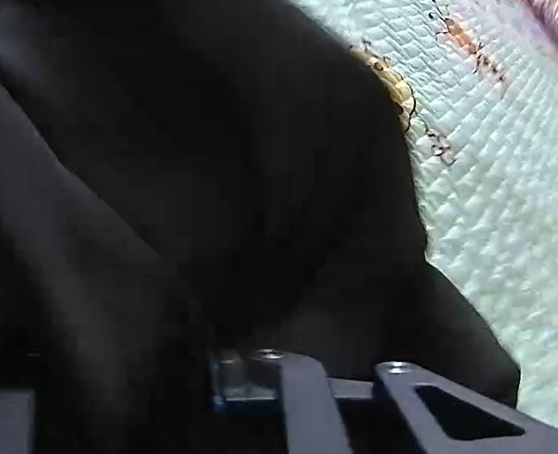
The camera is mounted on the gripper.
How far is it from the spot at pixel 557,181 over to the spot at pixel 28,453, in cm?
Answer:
About 62.5 cm, straight-line.
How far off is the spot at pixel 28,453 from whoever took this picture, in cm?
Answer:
6.8 cm.
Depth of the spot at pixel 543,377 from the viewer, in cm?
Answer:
Estimated at 36.3 cm.
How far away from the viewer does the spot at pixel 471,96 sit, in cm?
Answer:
The spot at pixel 471,96 sits about 57.2 cm away.
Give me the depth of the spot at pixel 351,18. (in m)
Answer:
The spot at pixel 351,18 sits about 0.514 m away.
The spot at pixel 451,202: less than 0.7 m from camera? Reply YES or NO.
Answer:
YES.
